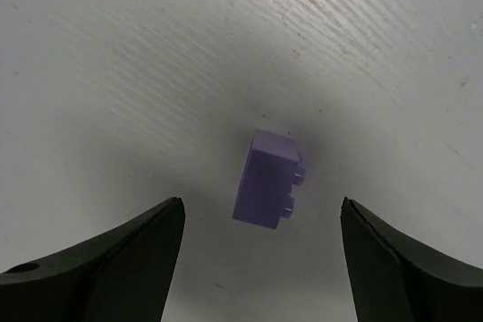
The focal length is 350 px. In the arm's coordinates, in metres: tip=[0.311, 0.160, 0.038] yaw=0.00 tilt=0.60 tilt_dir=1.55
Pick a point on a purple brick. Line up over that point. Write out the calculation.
Purple brick: at (273, 167)
Spot straight below the gripper: (261, 207)
Offset right in the image ~ 0.005 m
Offset up in the image ~ 0.019 m
Image right, in the arm's axes = (cos(yaw), sin(yaw)) = (cos(0.00), sin(0.00)) = (1.000, 0.000)
Image up, in the arm's axes = (-sin(yaw), cos(yaw)) = (0.000, 1.000)
Move = offset right * image right + offset up * image up = 0.005 * (1.000, 0.000) + 0.019 * (0.000, 1.000) = (0.005, 0.019) m
New position = tip + move = (0.311, 0.160) + (0.005, 0.019) = (0.316, 0.179) m
Length of the move = sqrt(0.005**2 + 0.019**2) = 0.01965 m
Lined up before moving (within 0.02 m)? 0.01965 < 0.02, so yes
